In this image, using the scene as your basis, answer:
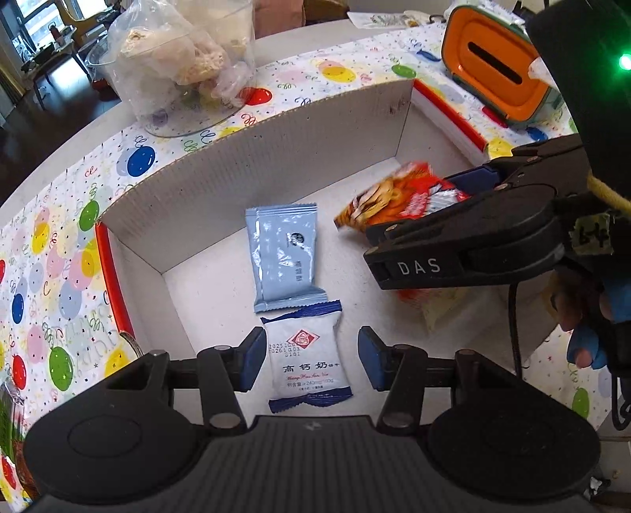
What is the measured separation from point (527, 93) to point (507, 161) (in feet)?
0.862

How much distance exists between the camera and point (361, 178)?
29.7 centimetres

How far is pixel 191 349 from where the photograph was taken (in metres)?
0.232

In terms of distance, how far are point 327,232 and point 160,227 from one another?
14.9 centimetres

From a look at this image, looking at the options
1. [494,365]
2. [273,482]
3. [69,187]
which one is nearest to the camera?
[273,482]

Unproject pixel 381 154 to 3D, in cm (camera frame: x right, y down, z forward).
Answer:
(7.2, -11.5, 29.1)

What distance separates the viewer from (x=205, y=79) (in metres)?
0.285

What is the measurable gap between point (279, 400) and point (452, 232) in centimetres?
18.2

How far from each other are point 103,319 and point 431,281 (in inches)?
11.88

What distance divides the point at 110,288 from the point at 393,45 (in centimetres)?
56.5

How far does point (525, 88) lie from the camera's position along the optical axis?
0.268 metres

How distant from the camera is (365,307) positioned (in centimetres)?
25.0

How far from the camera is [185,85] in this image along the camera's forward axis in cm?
28.3

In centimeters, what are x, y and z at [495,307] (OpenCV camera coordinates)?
(17.5, 4.2, 24.2)

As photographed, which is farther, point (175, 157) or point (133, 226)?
point (175, 157)

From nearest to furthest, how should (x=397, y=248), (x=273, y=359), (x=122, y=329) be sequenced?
(x=397, y=248) → (x=122, y=329) → (x=273, y=359)

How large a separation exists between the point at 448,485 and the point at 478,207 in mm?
100

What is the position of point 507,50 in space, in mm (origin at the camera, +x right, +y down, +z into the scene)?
(264, -289, 254)

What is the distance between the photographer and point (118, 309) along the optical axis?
0.144 meters

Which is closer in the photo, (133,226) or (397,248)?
(397,248)

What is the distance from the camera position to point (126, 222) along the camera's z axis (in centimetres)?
18.7

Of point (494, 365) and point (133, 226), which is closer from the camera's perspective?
point (494, 365)

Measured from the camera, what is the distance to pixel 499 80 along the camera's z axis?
30.1 centimetres
